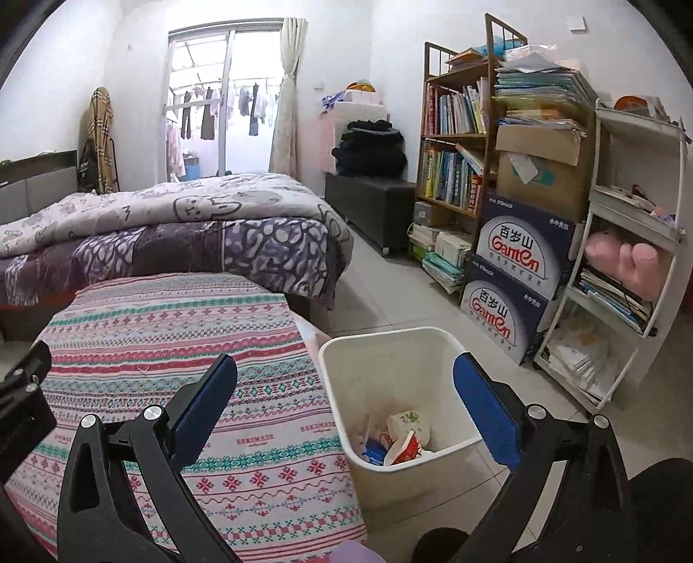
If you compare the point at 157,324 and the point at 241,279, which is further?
the point at 241,279

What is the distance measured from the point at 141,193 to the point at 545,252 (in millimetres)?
1978

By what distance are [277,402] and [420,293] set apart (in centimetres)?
92.6

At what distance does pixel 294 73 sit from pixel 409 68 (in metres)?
1.163

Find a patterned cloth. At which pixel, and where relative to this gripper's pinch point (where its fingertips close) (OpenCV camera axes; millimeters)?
[165, 329], offset (-309, 43, 243)

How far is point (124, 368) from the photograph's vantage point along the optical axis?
0.277 m

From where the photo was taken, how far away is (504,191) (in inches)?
29.75

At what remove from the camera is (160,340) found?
1.155 feet

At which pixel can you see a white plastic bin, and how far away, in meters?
(442,453), 0.228 meters

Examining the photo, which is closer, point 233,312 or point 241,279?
point 233,312

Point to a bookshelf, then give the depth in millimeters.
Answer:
[453, 140], 972 millimeters

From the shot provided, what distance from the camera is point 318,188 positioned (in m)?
2.577

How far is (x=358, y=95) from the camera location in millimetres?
1892

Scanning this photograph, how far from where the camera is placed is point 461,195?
3.350 feet

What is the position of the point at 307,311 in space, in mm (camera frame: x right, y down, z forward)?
(-114, 84, 772)

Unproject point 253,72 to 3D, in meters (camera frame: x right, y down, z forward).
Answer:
(-0.964, -2.166, 1.981)

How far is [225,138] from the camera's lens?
2.217 metres

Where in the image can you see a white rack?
(633, 243)

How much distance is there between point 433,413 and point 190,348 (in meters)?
0.443

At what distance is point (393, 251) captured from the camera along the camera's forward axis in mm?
1466

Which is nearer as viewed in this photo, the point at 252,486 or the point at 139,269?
the point at 252,486
